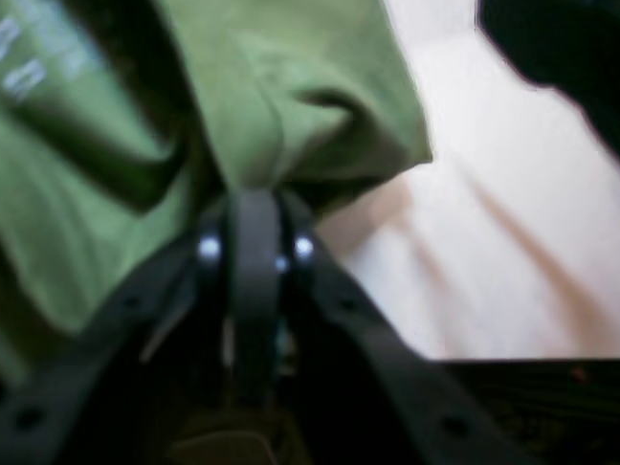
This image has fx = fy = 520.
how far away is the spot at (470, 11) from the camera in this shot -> 329 millimeters.
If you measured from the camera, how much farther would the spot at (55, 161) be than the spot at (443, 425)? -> 90 millimeters.
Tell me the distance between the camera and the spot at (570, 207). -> 359 millimeters.
